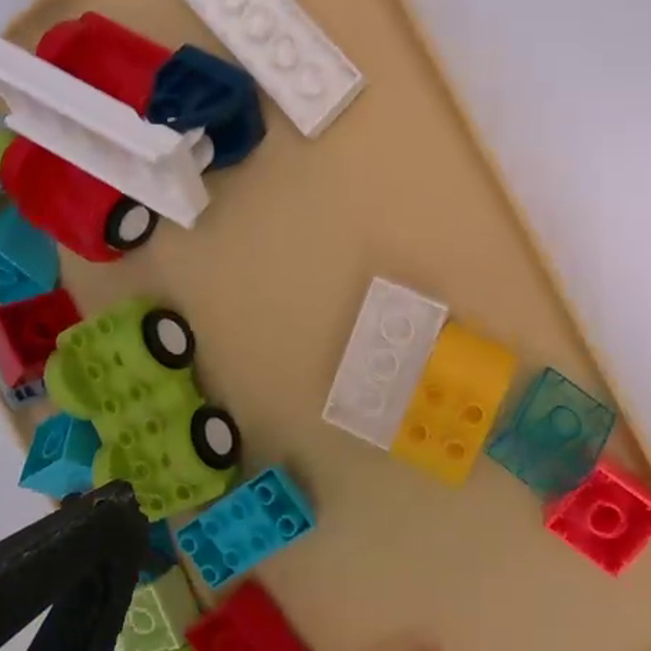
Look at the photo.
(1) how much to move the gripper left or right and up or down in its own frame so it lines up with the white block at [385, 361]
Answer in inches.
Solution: left: 0.4, down: 1.7
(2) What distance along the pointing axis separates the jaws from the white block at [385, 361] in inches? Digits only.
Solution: 4.9
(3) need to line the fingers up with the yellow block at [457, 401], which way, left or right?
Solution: right
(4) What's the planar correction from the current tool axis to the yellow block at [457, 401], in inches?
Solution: right: 0.7, down: 2.0
